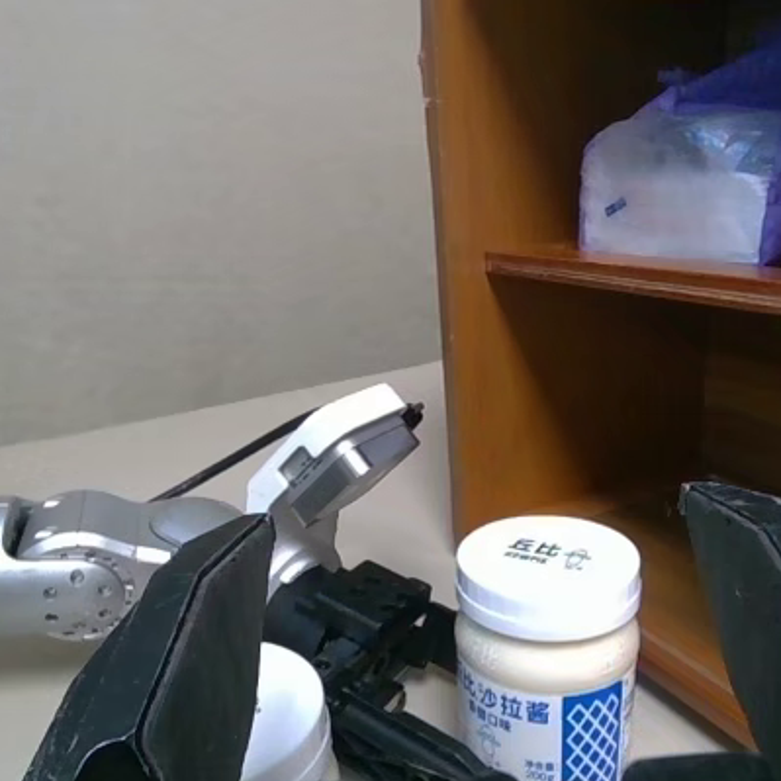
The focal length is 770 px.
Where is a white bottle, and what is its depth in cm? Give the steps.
Location: (545, 582)
Edges: (459, 660), (635, 660)
Size in the image = 635 − 459 = 176 px
Physical size ≈ 5.1 cm
Depth = focal length × physical size / size in the image = 770 × 5.1 / 176 = 22.3 cm
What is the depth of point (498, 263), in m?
0.356
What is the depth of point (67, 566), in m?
0.289
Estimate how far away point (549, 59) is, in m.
0.351
